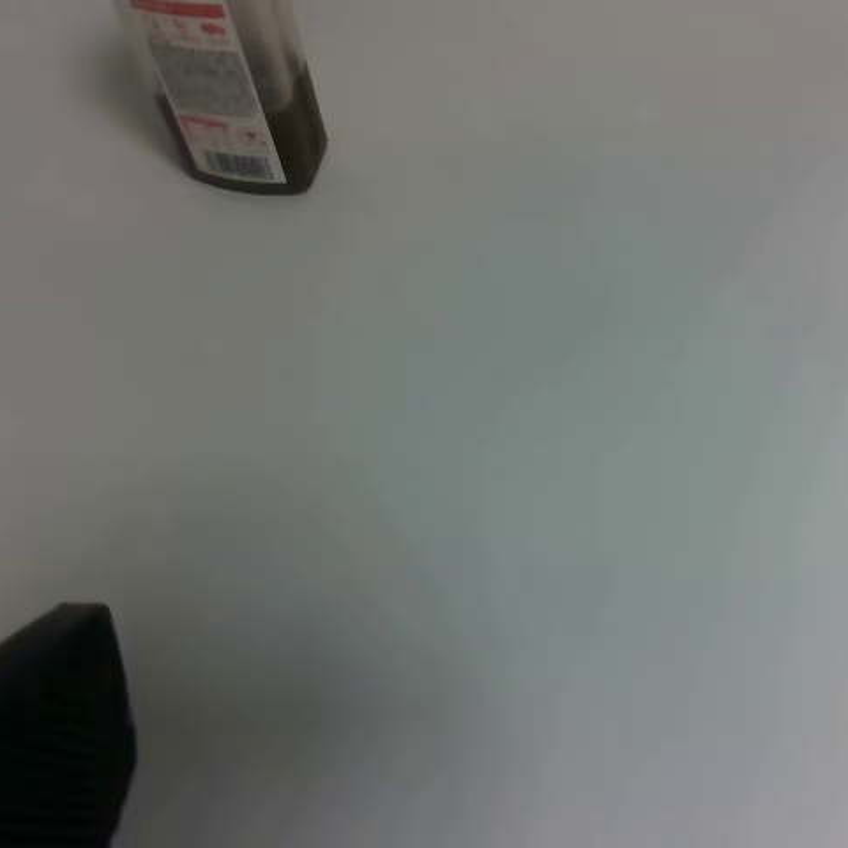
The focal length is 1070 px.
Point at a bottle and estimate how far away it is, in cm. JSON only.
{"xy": [223, 66], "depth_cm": 40.3}
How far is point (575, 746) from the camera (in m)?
0.343
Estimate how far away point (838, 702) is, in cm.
35.3
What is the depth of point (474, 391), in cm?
41.5
